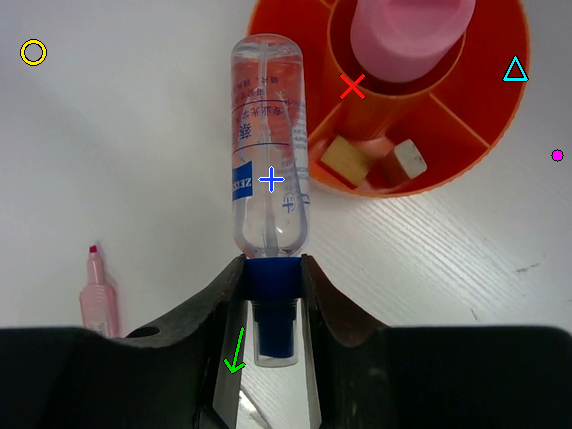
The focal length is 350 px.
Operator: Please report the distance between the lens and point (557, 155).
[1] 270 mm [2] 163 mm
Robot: 1
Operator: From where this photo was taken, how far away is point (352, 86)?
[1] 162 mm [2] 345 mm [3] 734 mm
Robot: 1
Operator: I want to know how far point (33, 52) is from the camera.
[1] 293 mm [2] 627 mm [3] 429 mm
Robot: 1
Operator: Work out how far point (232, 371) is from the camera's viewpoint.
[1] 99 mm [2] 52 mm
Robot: 1
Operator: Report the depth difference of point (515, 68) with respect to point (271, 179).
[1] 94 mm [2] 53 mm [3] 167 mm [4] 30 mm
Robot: 2
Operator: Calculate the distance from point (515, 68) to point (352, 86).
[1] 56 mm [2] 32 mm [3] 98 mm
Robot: 3
